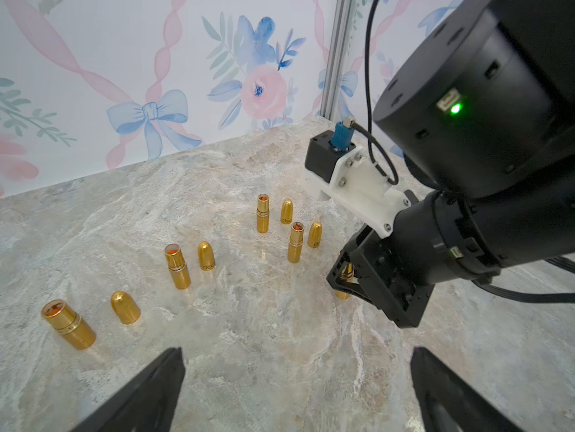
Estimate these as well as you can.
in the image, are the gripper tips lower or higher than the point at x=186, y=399 higher
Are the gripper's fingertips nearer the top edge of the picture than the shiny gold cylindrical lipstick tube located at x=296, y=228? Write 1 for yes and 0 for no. 0
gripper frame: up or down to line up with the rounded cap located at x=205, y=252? down
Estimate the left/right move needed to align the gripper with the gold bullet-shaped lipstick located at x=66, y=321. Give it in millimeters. left by 205
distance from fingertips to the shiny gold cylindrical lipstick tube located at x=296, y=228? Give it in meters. 0.228
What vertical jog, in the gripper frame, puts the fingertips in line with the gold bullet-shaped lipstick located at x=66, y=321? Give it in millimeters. down by 85
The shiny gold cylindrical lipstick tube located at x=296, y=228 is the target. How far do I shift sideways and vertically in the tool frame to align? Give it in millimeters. left by 2 and down by 68
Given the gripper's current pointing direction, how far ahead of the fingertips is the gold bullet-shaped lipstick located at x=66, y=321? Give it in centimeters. 9.1
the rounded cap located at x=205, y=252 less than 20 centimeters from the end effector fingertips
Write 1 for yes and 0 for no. 0
